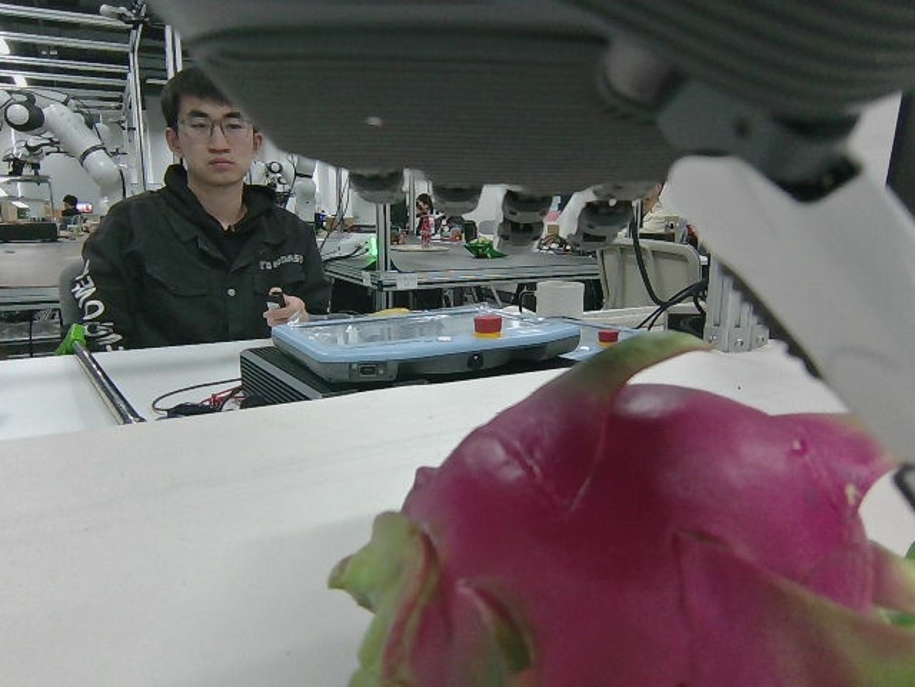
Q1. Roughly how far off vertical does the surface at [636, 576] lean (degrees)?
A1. 45

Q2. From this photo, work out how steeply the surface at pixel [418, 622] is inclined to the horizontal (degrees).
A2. 63

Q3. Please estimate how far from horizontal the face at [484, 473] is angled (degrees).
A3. 43

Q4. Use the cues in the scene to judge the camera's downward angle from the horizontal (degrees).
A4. 13

